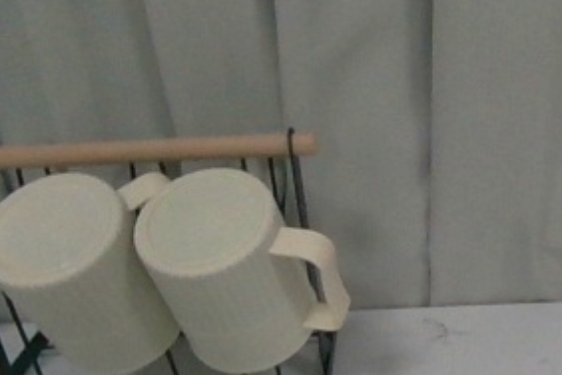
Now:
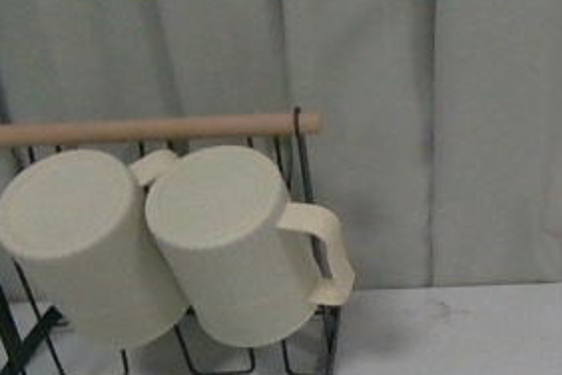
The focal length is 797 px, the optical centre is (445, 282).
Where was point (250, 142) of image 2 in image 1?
[243, 164]
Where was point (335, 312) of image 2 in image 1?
[331, 335]
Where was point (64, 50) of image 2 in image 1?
[53, 70]
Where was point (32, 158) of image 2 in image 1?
[21, 181]
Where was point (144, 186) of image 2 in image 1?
[134, 210]
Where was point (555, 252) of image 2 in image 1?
[555, 271]
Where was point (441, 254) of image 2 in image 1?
[439, 273]
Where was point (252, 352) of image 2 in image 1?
out of view
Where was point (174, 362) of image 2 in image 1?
out of view
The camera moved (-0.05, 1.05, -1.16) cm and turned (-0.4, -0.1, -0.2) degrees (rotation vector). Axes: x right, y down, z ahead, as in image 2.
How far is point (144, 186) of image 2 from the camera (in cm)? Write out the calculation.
In image 1: (134, 210)
Lens distortion: small
With the camera's turn undone = (134, 210) rotated by (0.4, 0.1, 0.2) degrees = (136, 203)
Parallax in y = 203 - 186 = 17 px
Pixels from centre = 203 - 282 = -79 px
Depth = (focal length * move down - pixels from centre * move ahead) / parallax = (797 * 1.05 - (-79) * (-1.16)) / 17 = (836.85 - 91.64) / 17 = 745.21 / 17 = 43.8 cm
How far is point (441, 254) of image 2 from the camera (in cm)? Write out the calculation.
In image 1: (439, 273)
Lens distortion: small
With the camera's turn undone = (439, 273) rotated by (0.4, 0.1, 0.2) degrees = (440, 267)
Parallax in y = 267 - 254 = 13 px
Pixels from centre = 267 - 282 = -15 px
Depth = (focal length * move down - pixels from centre * move ahead) / parallax = (797 * 1.05 - (-15) * (-1.16)) / 13 = (836.85 - 17.4) / 13 = 819.45 / 13 = 63.0 cm
